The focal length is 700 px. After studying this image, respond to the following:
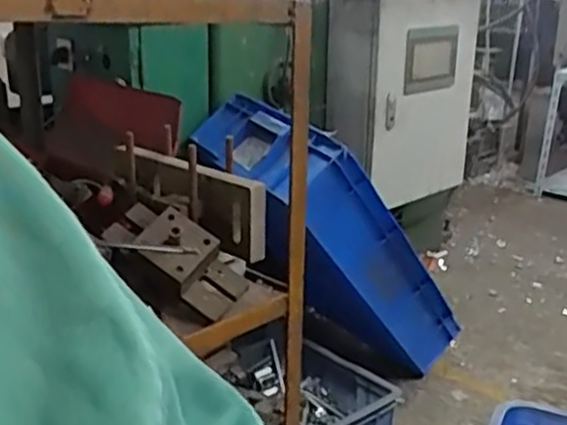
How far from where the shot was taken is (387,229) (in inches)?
52.18

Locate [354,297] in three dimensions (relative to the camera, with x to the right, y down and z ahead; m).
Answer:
(0.143, 0.168, 1.389)

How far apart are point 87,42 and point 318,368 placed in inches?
31.83

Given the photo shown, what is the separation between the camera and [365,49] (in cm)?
161.6

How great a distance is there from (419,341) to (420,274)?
167 mm

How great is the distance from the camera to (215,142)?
1434mm

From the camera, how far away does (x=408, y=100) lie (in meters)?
1.667

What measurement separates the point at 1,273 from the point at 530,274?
2.319m

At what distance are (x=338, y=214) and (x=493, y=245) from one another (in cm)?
137.6

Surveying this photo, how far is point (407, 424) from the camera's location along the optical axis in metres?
1.449

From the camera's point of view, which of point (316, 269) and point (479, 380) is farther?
point (479, 380)

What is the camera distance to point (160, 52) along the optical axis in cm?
150.1

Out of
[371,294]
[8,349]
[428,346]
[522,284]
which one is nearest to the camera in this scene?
[8,349]

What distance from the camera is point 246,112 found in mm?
1385

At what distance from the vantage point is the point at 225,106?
1470 mm

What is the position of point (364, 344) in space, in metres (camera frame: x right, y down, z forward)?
(0.201, 0.326, 1.725)

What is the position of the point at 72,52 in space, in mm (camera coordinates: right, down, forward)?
(-437, -332, 1467)

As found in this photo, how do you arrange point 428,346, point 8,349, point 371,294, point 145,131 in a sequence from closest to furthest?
point 8,349, point 145,131, point 371,294, point 428,346

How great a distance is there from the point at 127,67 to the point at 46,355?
1169mm

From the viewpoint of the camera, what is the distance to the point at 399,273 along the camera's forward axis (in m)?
1.399

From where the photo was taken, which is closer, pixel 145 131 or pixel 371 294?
pixel 145 131

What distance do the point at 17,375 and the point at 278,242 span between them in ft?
3.090

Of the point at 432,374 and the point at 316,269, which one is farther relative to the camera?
the point at 432,374
